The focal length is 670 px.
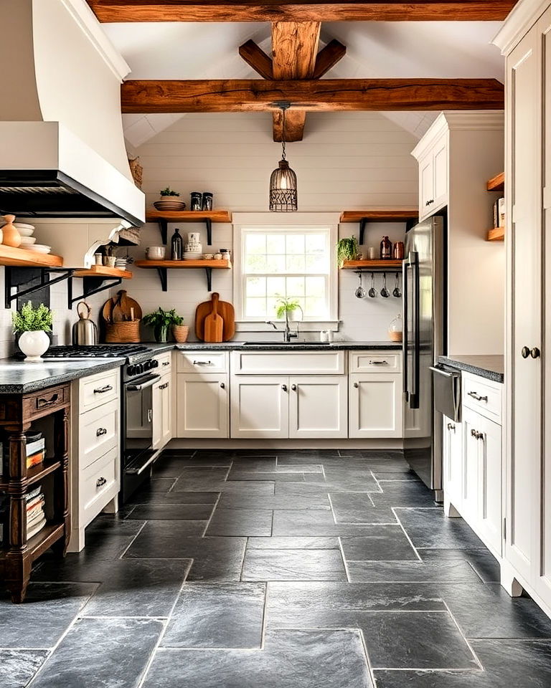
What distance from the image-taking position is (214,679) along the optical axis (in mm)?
2014

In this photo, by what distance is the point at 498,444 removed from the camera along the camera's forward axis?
292cm

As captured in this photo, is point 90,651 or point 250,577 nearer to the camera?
point 90,651

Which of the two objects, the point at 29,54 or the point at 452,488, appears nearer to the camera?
the point at 29,54

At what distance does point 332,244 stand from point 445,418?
9.09 ft

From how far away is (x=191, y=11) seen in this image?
11.5 feet

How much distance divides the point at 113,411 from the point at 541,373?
92.4 inches

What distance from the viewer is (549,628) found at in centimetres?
237

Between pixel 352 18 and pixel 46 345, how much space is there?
7.98 ft

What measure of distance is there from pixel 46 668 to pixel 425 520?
7.37ft

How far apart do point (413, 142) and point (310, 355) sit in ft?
7.51

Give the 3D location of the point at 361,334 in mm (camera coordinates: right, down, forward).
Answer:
(810, -91, 6285)

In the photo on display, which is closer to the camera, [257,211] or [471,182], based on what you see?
[471,182]

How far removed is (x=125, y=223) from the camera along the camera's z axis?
4.31 m

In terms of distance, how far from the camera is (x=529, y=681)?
200 centimetres

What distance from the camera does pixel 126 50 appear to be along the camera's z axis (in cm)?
445

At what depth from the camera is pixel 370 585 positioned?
277 centimetres

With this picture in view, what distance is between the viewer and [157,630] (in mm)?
2354

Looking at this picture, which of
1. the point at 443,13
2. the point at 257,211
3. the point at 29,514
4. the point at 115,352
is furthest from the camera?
the point at 257,211

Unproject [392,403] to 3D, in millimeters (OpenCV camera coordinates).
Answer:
(975, 495, 5613)

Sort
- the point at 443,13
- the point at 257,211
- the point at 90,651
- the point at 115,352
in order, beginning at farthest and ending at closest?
the point at 257,211, the point at 115,352, the point at 443,13, the point at 90,651

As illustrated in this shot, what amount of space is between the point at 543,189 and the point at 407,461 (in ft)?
9.83

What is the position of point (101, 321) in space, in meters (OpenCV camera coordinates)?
(-1.56, -0.20, 6.01)
